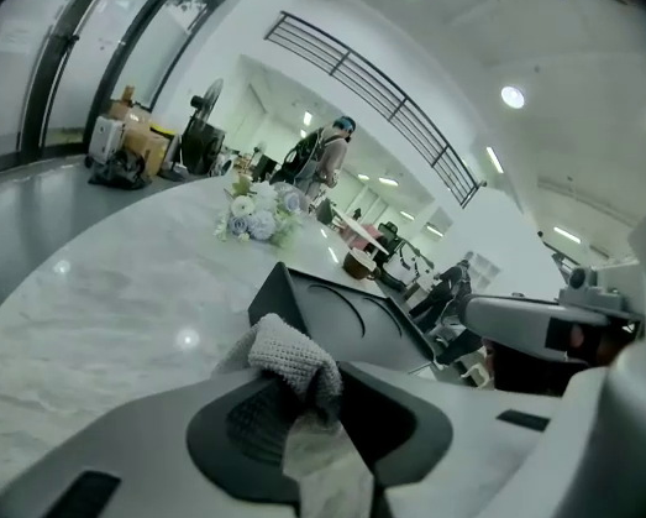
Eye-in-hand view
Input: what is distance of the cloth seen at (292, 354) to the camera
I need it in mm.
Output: 84 mm.
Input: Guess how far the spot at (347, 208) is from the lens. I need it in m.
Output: 5.436 m.
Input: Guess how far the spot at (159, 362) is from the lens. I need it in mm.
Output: 105 mm.
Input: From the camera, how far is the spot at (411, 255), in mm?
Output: 3898 mm.
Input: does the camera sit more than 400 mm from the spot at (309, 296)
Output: No.
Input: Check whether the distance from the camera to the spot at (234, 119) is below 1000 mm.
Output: No.
